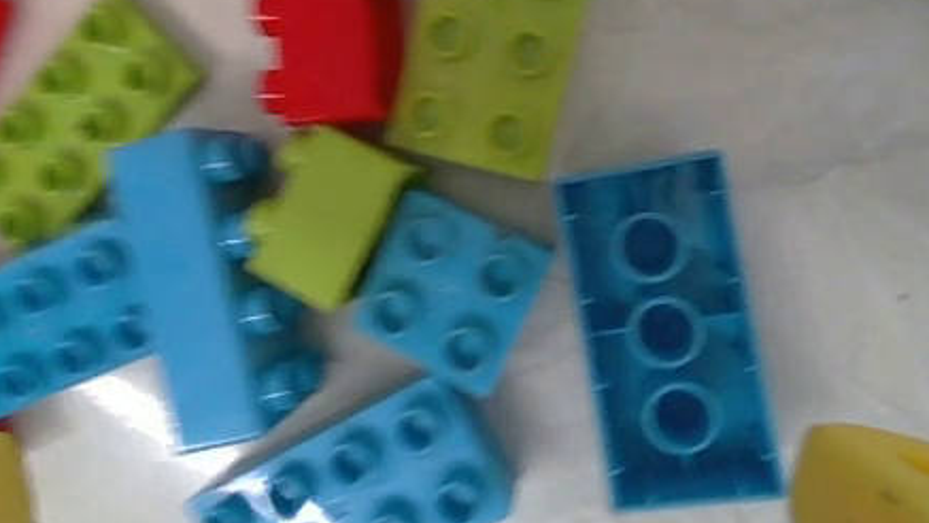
If each half of the frame held a separate inventory, which half's inventory, right or left, would be missing the blue brick seen at (241, 366)?
Right.
To crop the blue lego seen at (674, 373) out of this picture while leaving the blue brick seen at (241, 366) in, which edge, right or left, should the crop come from?
Right.
